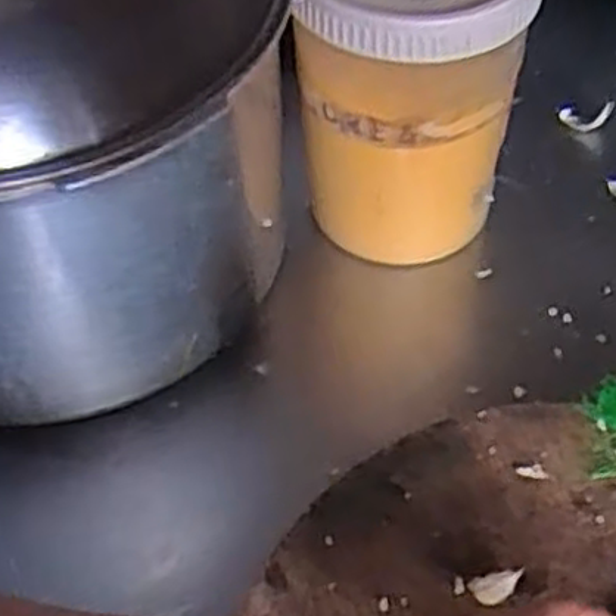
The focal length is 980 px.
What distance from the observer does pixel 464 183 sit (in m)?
0.52

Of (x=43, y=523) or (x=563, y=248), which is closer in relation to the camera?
(x=43, y=523)

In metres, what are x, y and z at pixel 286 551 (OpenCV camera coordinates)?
(-0.009, 0.106, 0.425)

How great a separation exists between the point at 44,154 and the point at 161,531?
22.1cm

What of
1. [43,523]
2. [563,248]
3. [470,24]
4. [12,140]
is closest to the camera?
[12,140]

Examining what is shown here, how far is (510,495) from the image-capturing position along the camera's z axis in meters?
0.44

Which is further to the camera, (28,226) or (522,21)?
(522,21)

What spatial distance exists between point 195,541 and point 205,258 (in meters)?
0.15

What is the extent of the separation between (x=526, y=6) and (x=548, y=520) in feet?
0.76

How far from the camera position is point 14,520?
49.1 centimetres

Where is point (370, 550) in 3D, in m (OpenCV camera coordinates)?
(0.027, 0.106, 0.422)

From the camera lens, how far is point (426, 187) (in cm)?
50.9

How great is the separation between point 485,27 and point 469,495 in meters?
0.21

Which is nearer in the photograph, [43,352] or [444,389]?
[43,352]

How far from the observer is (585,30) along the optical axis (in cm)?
70.7

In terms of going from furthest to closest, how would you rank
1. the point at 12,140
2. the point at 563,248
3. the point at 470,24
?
the point at 563,248 → the point at 470,24 → the point at 12,140

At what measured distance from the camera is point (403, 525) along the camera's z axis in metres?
0.43

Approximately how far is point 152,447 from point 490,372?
0.588 feet

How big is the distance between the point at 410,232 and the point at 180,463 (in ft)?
0.57

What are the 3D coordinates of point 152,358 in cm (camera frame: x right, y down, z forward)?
(-7.2, 2.4, 46.2)

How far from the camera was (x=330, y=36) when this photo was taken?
0.44 meters

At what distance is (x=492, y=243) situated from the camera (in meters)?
0.56

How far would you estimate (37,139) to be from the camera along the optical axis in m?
0.36
